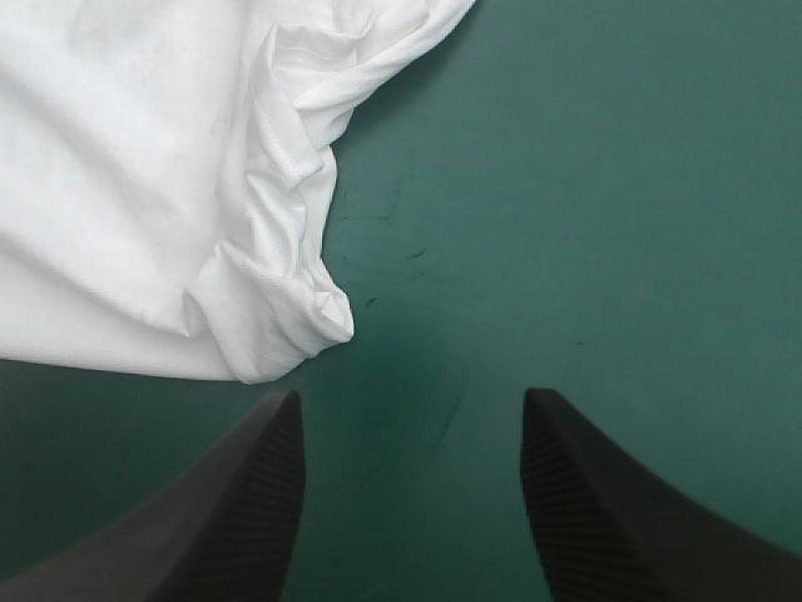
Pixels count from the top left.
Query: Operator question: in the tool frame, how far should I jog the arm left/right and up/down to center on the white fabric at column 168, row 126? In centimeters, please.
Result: left: 10.9 centimeters; up: 3.4 centimeters
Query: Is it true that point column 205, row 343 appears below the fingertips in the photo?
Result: no
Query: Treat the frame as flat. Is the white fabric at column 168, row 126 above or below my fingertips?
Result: above
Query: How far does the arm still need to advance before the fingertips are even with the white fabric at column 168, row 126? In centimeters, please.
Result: ~19.1 centimeters
